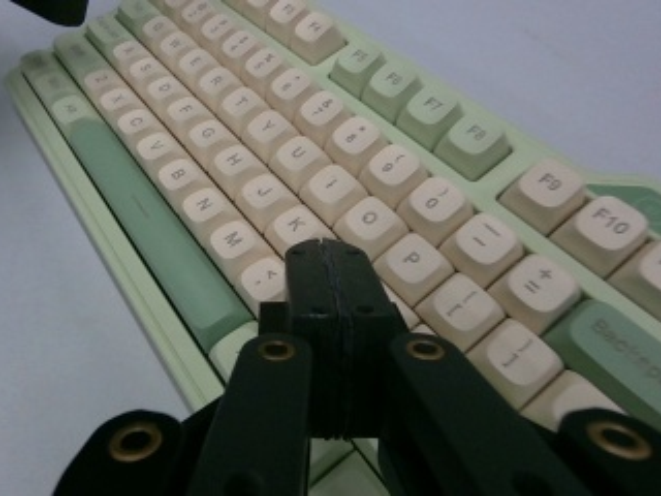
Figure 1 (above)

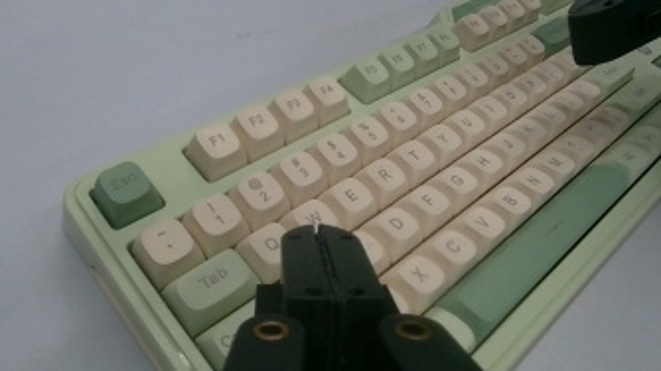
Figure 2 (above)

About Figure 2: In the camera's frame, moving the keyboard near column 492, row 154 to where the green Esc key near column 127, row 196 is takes 14.2cm to the left, 2.2cm down and 4.0cm back.
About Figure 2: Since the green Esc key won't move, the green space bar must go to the left in the image to meet it.
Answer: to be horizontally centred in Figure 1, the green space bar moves right.
